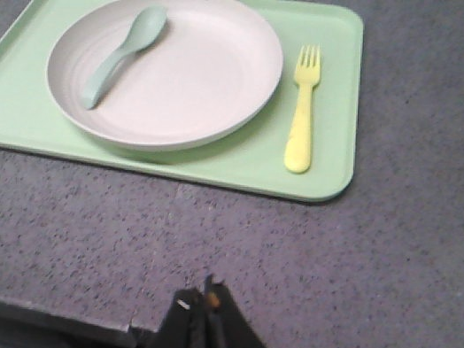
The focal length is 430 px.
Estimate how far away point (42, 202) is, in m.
0.364
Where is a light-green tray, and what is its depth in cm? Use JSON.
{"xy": [3, 108], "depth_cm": 42.7}
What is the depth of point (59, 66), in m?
0.427
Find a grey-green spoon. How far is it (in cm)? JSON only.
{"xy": [149, 22], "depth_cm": 47.8}
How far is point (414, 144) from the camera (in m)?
0.387
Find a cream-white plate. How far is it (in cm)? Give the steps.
Position in the image: (186, 92)
Opposite edges: (47, 75), (280, 75)
Size in pixels = 280 − 47 = 233 px
Physical size ≈ 21.6 cm
Depth = focal length × physical size ÷ size in pixels = 430 × 21.6 ÷ 233 = 39.9 cm
